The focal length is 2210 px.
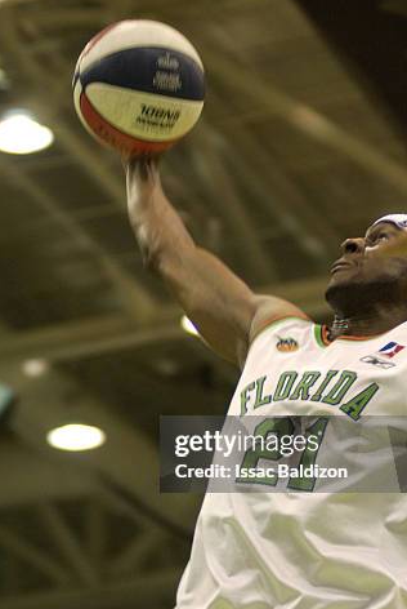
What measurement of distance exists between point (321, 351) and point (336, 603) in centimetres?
83

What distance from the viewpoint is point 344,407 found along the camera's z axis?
4.89 m

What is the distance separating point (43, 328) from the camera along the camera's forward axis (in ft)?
55.3

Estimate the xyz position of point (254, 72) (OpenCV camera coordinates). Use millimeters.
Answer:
(305, -1384, 13247)

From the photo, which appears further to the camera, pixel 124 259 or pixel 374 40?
pixel 124 259

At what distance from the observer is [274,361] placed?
17.2ft

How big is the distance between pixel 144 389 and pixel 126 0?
555 cm

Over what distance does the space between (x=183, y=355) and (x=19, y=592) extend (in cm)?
348

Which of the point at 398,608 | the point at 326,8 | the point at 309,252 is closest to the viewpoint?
the point at 398,608

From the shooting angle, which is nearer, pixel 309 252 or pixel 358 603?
pixel 358 603

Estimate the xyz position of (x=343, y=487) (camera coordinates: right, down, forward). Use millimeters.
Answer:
(301, 392, 4753)

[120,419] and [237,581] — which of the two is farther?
[120,419]

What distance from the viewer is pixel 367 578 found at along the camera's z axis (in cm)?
460

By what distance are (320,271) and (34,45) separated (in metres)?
3.05

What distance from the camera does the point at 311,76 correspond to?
44.1 feet

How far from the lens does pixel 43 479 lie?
58.4ft

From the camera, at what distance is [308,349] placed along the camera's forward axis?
5.32m

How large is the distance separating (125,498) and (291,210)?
373 cm

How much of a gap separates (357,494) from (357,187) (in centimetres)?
977

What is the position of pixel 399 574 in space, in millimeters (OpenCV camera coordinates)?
(414, 569, 4655)

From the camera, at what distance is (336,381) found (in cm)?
500

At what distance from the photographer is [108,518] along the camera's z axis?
1841 centimetres

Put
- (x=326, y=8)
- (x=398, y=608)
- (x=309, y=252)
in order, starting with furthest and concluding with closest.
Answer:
(x=309, y=252)
(x=326, y=8)
(x=398, y=608)
